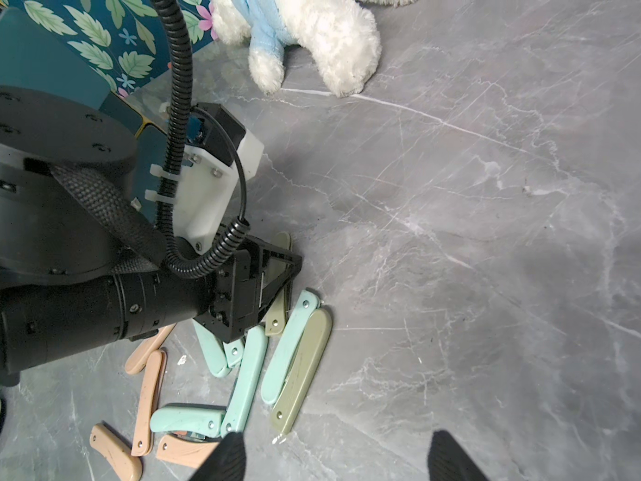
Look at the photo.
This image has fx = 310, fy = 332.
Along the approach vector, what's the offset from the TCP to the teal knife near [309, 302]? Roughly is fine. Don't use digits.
Eighteen centimetres.

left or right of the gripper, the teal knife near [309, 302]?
Left.

